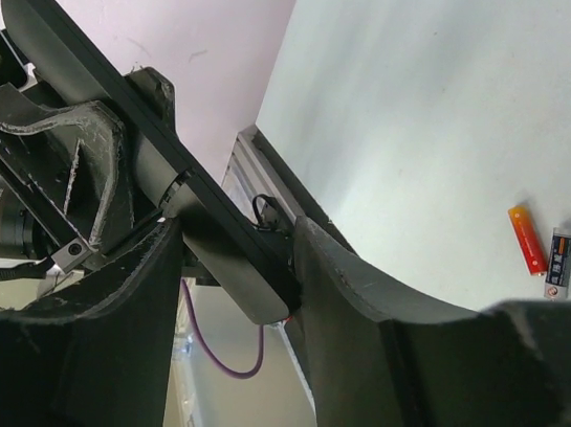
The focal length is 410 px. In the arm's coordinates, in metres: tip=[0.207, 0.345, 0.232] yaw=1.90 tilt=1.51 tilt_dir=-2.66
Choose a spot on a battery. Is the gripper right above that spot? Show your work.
Battery: at (529, 244)
Going straight down, the gripper lands at: (239, 225)
Offset right in the picture ~ -0.025 m (as if seen from straight overhead; perspective puts the point's pixel right of the landing spot)
Offset up in the picture ~ 0.030 m (as if seen from straight overhead; perspective puts the point's pixel below the landing spot)
Picture right, in the arm's axes = (cos(yaw), sin(yaw)) = (cos(1.90), sin(1.90)) = (-0.323, 0.946)
Picture up, in the arm's axes = (-sin(yaw), cos(yaw)) = (-0.946, -0.323)
Move = offset right * picture right + offset up * picture up = -0.025 * (-0.323, 0.946) + 0.030 * (-0.946, -0.323) = (-0.020, -0.033) m
New position = tip + move = (0.207, 0.345) + (-0.020, -0.033) = (0.187, 0.312) m
Distance to move = sqrt((-0.020)**2 + (-0.033)**2) = 0.039 m
Lined up (within 0.02 m)? 0.039 >= 0.02, so no
